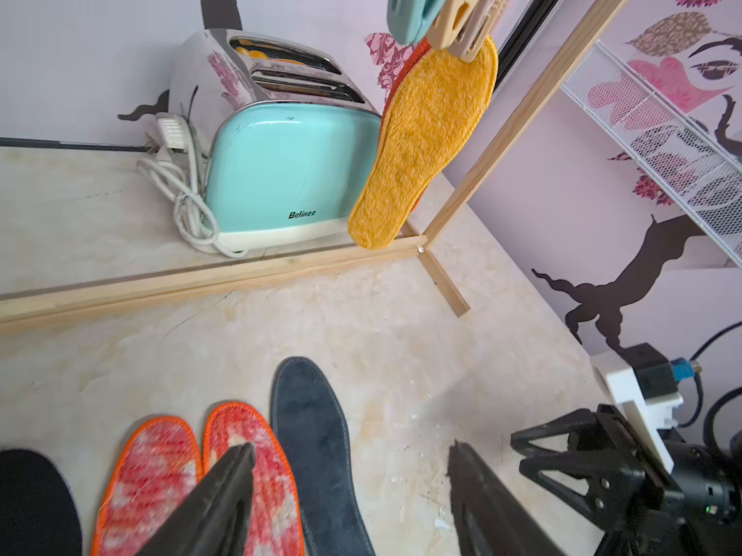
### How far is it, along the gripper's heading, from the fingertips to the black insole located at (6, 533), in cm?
6.2 cm.

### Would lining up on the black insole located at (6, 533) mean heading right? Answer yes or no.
No

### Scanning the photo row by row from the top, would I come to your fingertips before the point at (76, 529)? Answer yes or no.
Yes.

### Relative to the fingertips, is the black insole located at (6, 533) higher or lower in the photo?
Lower.

